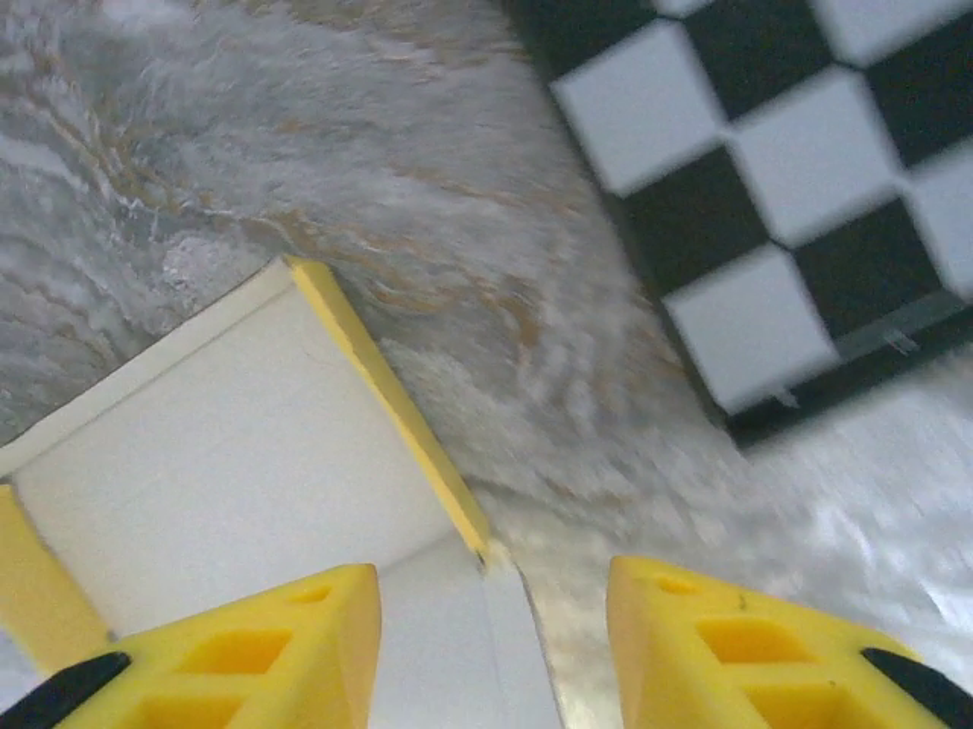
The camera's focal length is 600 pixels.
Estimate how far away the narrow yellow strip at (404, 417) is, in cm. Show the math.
Physical span ≈ 13.2 cm
Opposite edges: (300, 258), (488, 544)
Span in pixels = √((488 - 300)² + (544 - 258)²) = 342 px
Distance from the camera = focal length · physical span / span in pixels = 600 · 13.2 / 342 = 23.2 cm
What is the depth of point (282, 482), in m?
0.269
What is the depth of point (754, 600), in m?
0.075
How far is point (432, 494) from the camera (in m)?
0.261
